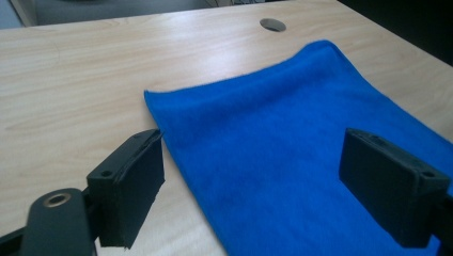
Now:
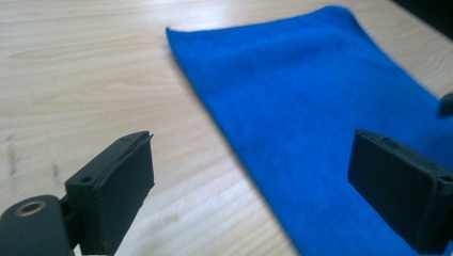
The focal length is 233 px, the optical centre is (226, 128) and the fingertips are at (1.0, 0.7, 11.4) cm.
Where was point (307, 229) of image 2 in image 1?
out of view
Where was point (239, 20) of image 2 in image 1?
[223, 76]
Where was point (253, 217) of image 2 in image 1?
out of view
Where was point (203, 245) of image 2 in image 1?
out of view
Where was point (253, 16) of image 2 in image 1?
[237, 70]
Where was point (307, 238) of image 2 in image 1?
out of view
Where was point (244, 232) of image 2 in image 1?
out of view
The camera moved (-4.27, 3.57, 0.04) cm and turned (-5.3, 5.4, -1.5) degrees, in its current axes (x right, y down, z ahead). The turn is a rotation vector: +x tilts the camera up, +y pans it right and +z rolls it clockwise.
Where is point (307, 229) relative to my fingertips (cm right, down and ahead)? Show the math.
In image 1: out of view, so can't triangulate
Depth by eye ≈ 16.4 cm
Right of the camera = (x - centre x) · depth / focal length = (307 - 226) · 16.4 / 233 = 5.7 cm
Down from the camera = (y - centre y) · depth / focal length = (229 - 128) · 16.4 / 233 = 7.1 cm
Offset = (right, down, depth) - fingertips = (5.7, 7.1, 16.4) - (1.0, 0.7, 11.4) = (4.7, 6.4, 5.0) cm
Is that point where the fingertips would close? no
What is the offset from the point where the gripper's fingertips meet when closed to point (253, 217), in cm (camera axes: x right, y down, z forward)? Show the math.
In image 1: out of view, so can't triangulate
Depth by eye ≈ 16.1 cm
Right of the camera = (x - centre x) · depth / focal length = (253 - 226) · 16.1 / 233 = 1.9 cm
Down from the camera = (y - centre y) · depth / focal length = (217 - 128) · 16.1 / 233 = 6.1 cm
Offset = (right, down, depth) - fingertips = (1.9, 6.1, 16.1) - (1.0, 0.7, 11.4) = (0.9, 5.4, 4.7) cm
Is that point where the fingertips would close? no
